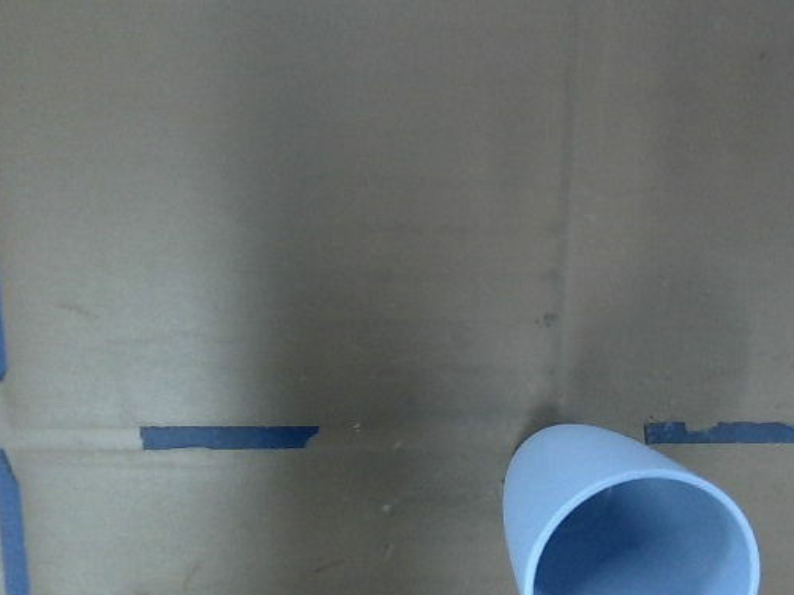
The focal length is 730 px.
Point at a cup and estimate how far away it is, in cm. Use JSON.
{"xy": [633, 554], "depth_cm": 31.1}
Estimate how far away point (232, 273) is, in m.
0.302
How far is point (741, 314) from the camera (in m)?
0.332
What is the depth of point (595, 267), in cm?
32.0
